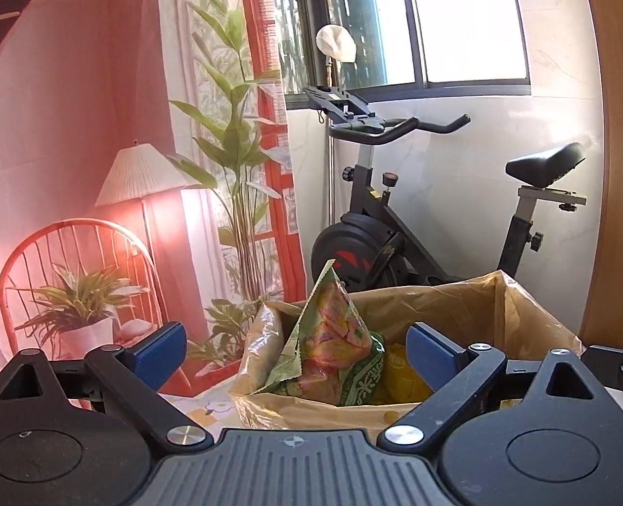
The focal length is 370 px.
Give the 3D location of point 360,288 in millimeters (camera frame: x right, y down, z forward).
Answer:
(186, 137, 1405)

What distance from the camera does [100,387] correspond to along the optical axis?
77mm

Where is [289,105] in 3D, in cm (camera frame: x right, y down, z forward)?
(-9.0, -62.5, 147.8)

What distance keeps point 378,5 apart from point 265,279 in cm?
134.5

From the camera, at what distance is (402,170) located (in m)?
1.469

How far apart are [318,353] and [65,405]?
0.252 meters

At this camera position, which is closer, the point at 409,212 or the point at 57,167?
the point at 57,167

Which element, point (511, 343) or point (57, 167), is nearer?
point (511, 343)

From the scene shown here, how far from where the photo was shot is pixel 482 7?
1.068 meters

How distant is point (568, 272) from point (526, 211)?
38.1 cm

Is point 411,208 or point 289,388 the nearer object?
point 289,388

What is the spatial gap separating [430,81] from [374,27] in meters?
0.400

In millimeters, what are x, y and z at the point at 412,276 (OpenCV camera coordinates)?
(355, 84, 1266)

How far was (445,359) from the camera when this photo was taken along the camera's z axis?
0.108 meters

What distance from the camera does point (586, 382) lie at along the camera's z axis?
0.069 metres

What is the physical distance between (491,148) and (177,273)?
1.085m

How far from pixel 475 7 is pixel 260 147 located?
1017mm

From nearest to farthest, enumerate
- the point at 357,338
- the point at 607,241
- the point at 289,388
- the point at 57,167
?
the point at 289,388, the point at 357,338, the point at 607,241, the point at 57,167

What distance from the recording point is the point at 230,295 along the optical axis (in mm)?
1042

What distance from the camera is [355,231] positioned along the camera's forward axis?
4.424ft

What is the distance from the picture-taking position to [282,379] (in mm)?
282

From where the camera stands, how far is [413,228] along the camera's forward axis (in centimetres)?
152.4

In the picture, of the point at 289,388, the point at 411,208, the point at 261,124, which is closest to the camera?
the point at 289,388
